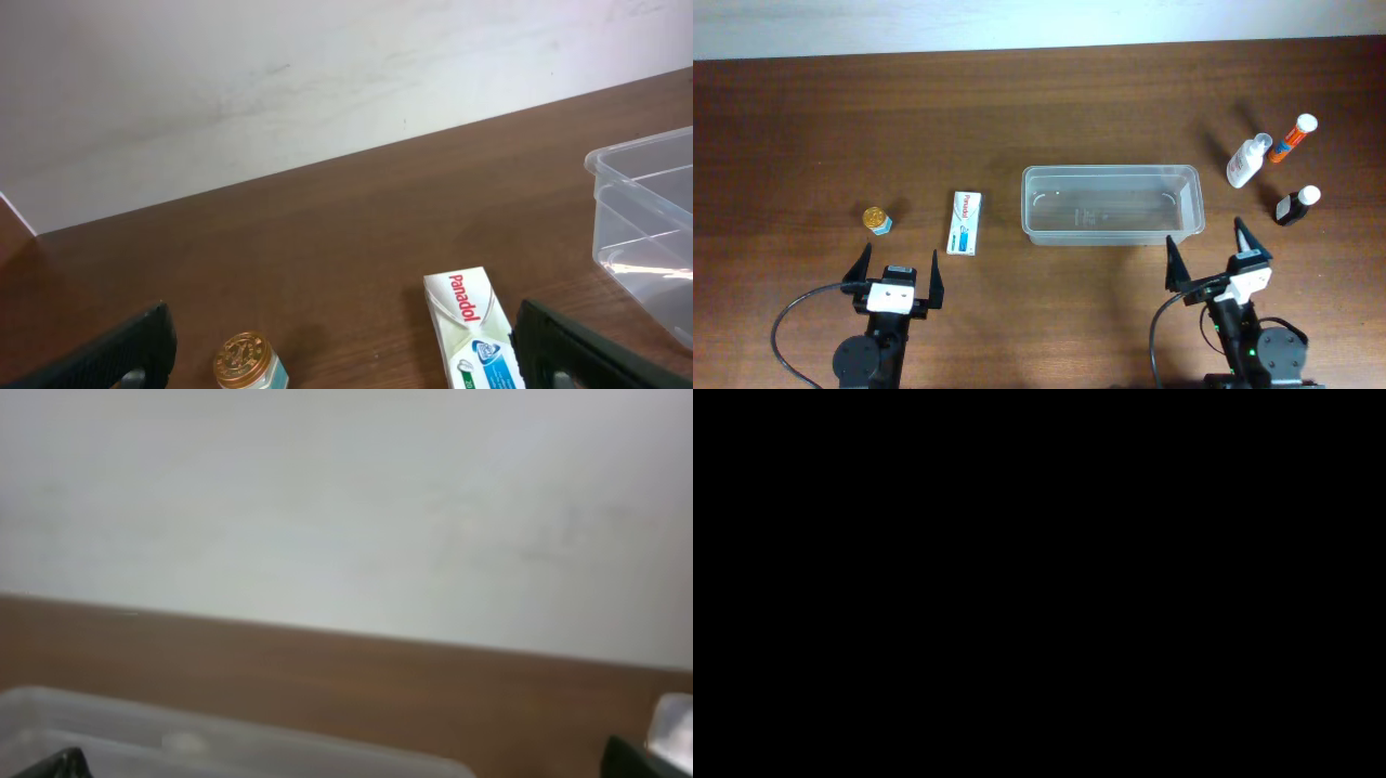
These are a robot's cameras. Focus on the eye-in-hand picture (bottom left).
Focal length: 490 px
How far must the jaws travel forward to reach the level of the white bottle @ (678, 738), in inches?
5.4 inches
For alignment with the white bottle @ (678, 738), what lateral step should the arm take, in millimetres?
190 millimetres to the right
